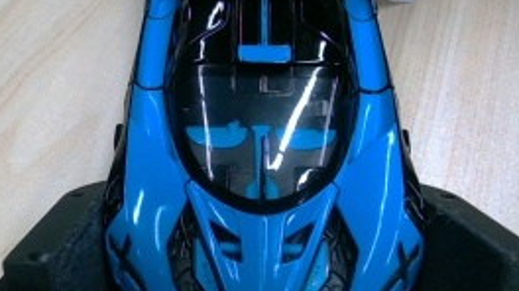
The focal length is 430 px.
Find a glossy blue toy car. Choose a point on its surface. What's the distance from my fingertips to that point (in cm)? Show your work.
Where the fingertips would meet: at (254, 209), depth ≈ 11.4 cm
Glossy blue toy car: at (262, 207), depth ≈ 8.1 cm
Forward = object depth - fingertip depth = 8.1 - 11.4 = -3.3 cm
Right of the fingertips ≈ -0.1 cm
Down from the fingertips ≈ -0.2 cm
Total distance = √(forward² + right² + down²) = √((-3.3)² + (-0.1)² + (-0.2)²) = 3.3 cm
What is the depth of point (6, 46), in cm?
14.3
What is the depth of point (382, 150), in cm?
8.2
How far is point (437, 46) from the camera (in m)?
0.136
